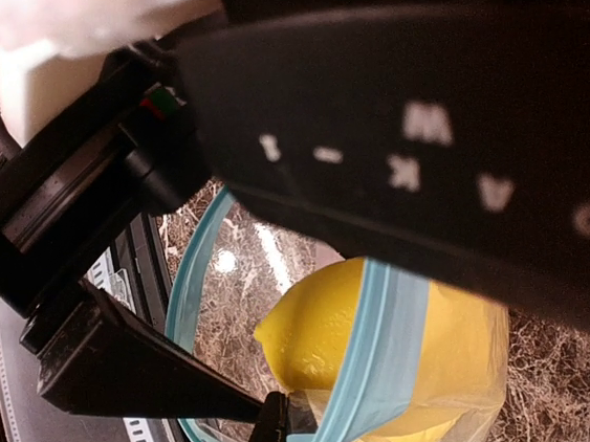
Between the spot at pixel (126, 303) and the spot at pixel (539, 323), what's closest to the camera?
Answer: the spot at pixel (539, 323)
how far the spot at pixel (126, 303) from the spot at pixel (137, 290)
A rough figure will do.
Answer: about 2 cm
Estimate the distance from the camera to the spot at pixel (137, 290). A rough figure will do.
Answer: about 34 cm
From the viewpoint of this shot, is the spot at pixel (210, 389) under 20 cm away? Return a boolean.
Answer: true
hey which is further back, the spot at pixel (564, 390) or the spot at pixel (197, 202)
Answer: the spot at pixel (197, 202)
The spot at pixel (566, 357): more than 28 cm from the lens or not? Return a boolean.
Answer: false
